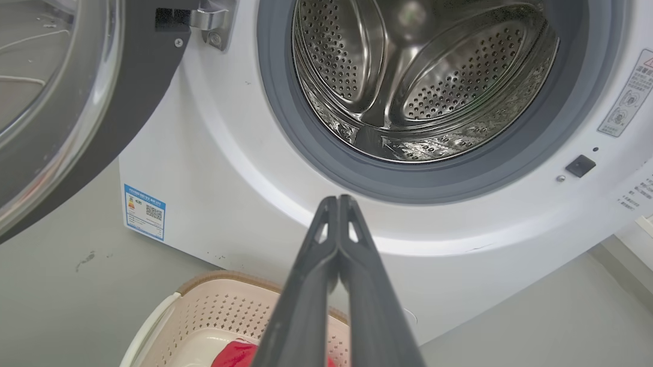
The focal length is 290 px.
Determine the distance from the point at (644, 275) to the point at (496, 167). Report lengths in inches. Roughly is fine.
~64 inches
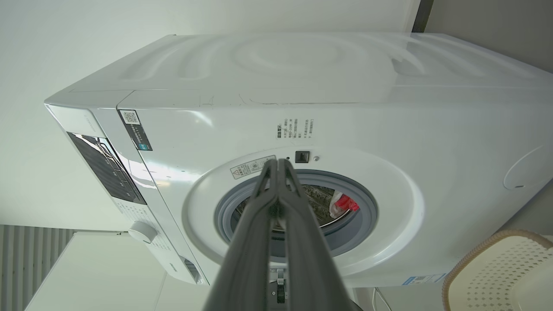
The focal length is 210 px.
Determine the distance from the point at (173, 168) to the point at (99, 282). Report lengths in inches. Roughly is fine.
~51 inches
